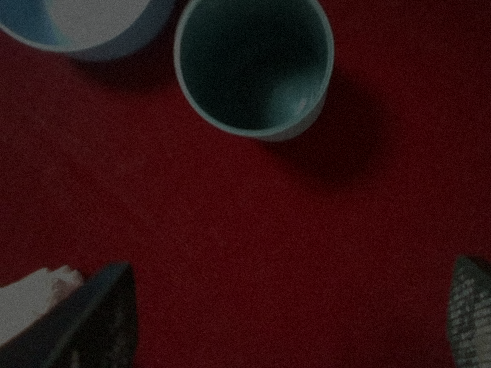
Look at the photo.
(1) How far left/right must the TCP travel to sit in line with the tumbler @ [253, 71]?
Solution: Left: 15 mm
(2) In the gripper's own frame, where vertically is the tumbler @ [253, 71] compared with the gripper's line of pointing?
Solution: Up: 6 mm
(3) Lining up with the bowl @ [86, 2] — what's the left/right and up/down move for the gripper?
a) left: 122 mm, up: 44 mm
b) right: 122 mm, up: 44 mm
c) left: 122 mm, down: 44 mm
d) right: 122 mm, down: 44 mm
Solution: a) left: 122 mm, up: 44 mm
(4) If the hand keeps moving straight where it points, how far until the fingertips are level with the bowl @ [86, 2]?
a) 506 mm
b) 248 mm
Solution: b) 248 mm
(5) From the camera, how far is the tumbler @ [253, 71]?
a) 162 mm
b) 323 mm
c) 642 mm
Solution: b) 323 mm
